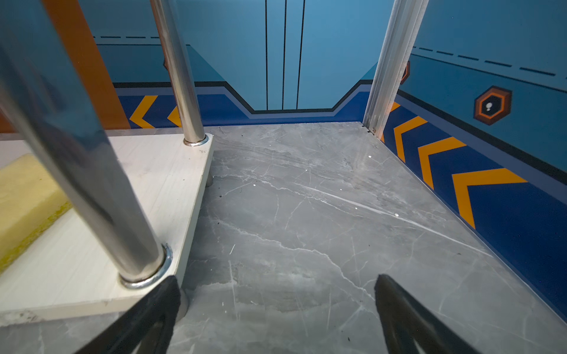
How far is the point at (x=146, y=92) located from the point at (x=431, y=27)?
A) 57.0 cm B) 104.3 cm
A
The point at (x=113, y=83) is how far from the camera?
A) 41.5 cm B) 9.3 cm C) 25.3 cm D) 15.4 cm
A
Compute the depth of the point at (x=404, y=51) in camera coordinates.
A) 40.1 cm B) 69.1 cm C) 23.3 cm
A
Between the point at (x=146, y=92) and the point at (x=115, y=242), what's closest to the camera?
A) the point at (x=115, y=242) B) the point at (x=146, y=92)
A
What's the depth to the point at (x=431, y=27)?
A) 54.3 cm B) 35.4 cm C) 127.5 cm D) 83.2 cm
B
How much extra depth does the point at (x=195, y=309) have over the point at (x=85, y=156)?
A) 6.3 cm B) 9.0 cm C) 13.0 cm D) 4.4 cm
B
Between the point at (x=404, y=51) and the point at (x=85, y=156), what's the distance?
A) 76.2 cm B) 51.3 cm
B
